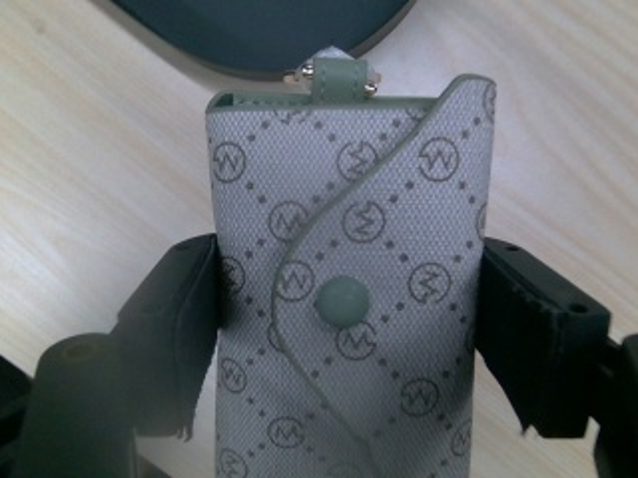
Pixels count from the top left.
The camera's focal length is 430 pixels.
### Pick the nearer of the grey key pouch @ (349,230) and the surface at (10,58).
The grey key pouch @ (349,230) sits closer.

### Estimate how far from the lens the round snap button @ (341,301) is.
I'd estimate 3.2 inches.

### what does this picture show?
a patterned grey pouch or wallet with green trim sits between two black gripper fingers above a light wood-look surface.

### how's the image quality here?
a bit soft and grainy, with dim lighting

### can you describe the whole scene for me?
two black gripper fingers are on either side of a grey pouch with a repeating circled-letter pattern, a curved flap and a round green button. behind it is a pale wood-grain surface, and part of a dark rounded object shows at the top edge.

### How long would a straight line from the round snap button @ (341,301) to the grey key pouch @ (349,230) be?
Close to 0.5 inches.

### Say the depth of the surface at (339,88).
About 3.4 inches from the camera.

